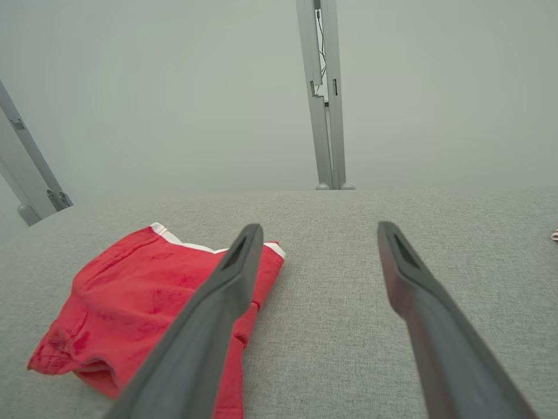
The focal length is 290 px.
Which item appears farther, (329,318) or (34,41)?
(34,41)

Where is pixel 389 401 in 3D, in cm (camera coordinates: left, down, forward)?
(-7.4, 12.9, 18.5)

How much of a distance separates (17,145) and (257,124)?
2.864ft

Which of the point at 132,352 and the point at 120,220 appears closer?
the point at 132,352

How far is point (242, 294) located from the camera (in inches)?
3.37

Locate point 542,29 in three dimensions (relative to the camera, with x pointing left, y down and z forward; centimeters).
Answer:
(-49.9, -34.5, 47.6)

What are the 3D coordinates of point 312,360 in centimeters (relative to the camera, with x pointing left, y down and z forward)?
(-2.6, 11.7, 22.0)

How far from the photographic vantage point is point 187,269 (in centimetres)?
24.9

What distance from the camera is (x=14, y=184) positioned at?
102.0 cm

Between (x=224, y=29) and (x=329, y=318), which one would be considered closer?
(x=329, y=318)

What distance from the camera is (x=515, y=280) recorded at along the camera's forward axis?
0.787 feet

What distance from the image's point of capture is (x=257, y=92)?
712mm

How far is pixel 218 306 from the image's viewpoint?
0.249 ft

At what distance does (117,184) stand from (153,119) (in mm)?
315

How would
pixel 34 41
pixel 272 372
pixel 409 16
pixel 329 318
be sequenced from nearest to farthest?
pixel 272 372, pixel 329 318, pixel 409 16, pixel 34 41

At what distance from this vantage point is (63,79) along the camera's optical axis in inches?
34.14

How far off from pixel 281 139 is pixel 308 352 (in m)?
0.608

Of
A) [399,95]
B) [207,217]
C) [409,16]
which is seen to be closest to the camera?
[207,217]

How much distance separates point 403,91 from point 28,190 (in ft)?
4.097

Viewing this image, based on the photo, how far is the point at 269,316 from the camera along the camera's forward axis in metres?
0.261

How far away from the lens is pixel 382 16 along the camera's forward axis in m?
0.554

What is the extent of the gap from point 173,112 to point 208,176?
0.197 metres
